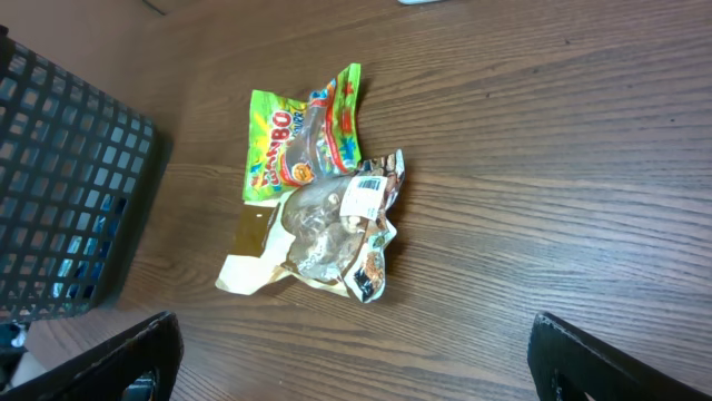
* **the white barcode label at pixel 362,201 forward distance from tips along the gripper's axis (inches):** 9.9
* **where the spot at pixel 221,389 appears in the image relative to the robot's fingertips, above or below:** below
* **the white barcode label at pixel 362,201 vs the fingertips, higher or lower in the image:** higher
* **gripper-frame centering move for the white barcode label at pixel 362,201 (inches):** 0.3 right, then 3.1 down
